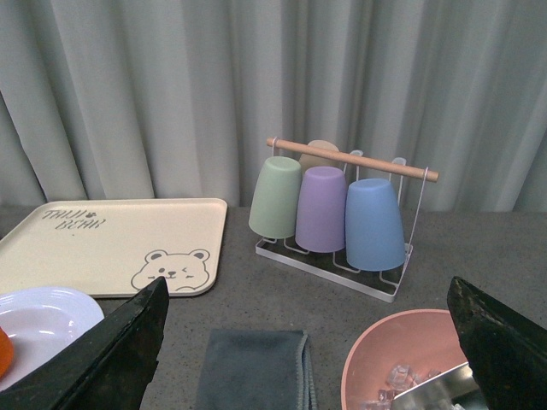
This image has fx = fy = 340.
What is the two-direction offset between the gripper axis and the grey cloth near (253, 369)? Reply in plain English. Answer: Go 3.1 cm to the left and 27.6 cm down.
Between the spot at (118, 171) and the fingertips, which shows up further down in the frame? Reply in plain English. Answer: The fingertips are further down in the frame.
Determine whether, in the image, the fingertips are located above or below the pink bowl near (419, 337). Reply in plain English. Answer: The fingertips appear above the pink bowl near (419, 337) in the image.
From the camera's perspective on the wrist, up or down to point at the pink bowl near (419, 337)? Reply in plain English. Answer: That's a move down.
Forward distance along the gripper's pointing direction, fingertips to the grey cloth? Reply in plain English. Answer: Roughly 16.3 cm ahead of the tips.
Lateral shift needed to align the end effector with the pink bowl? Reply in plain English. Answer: I'd say 13.7 cm to the right.
